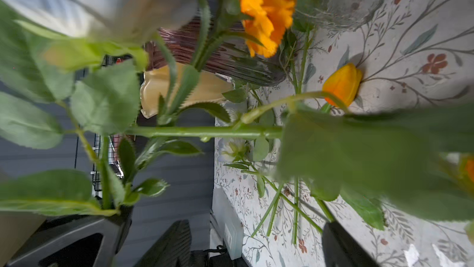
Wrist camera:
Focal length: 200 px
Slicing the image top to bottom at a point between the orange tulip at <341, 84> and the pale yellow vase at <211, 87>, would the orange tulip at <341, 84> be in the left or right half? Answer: Right
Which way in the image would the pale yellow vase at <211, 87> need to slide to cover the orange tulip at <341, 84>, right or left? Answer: Right
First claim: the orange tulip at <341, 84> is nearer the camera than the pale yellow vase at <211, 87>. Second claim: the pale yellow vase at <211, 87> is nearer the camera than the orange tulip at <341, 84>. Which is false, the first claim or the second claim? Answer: The second claim
